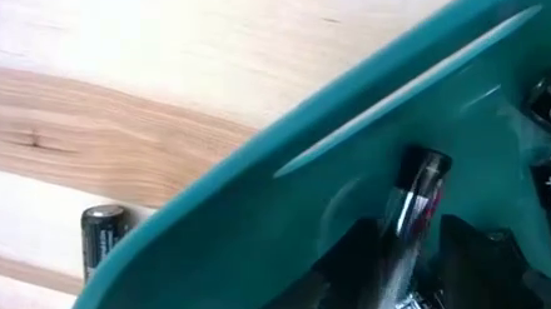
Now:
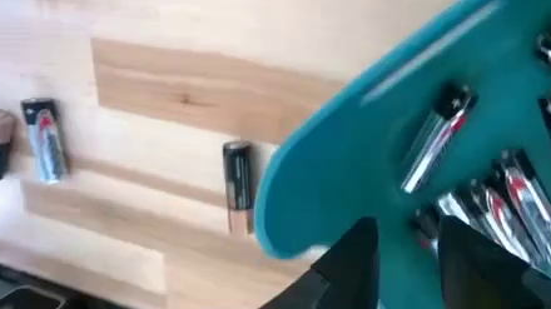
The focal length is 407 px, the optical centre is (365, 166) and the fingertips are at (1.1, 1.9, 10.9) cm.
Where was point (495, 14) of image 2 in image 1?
[482, 51]
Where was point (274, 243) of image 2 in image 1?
out of view
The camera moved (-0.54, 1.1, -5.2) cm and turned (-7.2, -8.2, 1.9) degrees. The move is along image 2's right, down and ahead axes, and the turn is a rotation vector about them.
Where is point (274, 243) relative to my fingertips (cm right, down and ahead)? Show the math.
Match in image 1: out of view, so can't triangulate
Estimated depth ≈ 12.4 cm
Right of the camera = (x − centre x) × depth ÷ focal length = (274 − 365) × 12.4 ÷ 407 = -2.8 cm
Down from the camera = (y − centre y) × depth ÷ focal length = (243 − 166) × 12.4 ÷ 407 = 2.3 cm
From the fingertips = (right, down, depth) − fingertips = (-2.8, 2.3, 12.4) − (1.1, 1.9, 10.9) = (-3.9, 0.4, 1.5) cm
Would closing now pinch that exact spot? maybe
